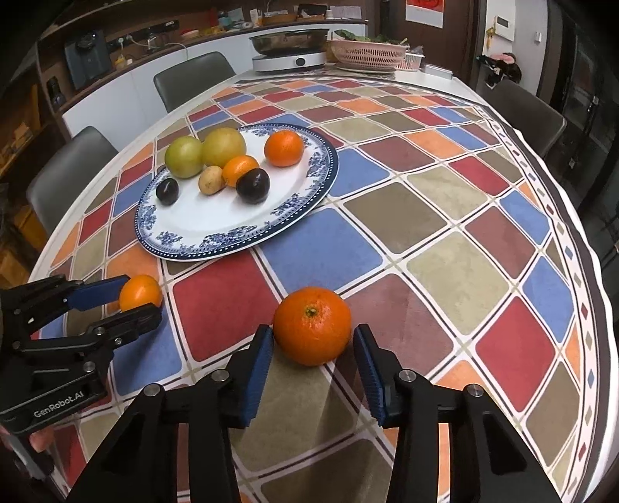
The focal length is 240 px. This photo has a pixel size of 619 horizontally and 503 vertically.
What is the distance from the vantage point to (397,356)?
0.413 feet

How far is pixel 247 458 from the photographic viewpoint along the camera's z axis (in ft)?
0.319

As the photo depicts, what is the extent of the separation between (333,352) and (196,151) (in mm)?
238

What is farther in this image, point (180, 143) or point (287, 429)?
point (180, 143)

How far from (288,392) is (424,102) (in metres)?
0.532

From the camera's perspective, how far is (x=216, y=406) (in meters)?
0.061

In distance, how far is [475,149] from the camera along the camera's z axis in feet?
0.836

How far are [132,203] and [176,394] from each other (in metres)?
0.278

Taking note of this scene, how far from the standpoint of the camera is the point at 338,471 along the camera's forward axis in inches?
3.62

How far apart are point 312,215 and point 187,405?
16.0 centimetres

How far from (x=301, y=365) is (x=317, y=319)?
3.7 centimetres

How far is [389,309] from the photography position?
0.468ft

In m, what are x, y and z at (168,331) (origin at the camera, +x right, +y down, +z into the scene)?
(-0.102, 0.045, 0.142)

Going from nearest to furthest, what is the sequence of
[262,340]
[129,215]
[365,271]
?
[262,340] → [365,271] → [129,215]

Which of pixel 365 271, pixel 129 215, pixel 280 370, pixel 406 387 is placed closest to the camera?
pixel 406 387

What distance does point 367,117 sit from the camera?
30.3 cm

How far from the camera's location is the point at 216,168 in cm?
20.0

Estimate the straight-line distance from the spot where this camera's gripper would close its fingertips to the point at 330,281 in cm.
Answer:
3.9

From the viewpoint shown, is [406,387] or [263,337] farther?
[263,337]

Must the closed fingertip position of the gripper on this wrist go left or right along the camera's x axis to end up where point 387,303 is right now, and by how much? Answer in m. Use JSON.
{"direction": "right", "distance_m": 0.046}

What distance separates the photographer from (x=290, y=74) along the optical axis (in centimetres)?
54.2

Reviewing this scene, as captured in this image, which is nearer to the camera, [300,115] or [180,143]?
[180,143]

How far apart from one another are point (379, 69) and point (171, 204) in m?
0.665

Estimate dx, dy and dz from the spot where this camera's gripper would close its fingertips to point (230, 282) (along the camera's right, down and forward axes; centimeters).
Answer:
(-5.9, -2.6, 3.2)

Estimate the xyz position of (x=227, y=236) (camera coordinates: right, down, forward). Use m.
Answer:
(-0.064, -0.022, 0.169)

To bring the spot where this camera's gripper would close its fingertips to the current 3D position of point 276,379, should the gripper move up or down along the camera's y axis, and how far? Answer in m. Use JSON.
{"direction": "down", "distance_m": 0.027}

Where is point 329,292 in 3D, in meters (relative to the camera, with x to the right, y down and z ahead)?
(0.008, 0.013, 0.121)
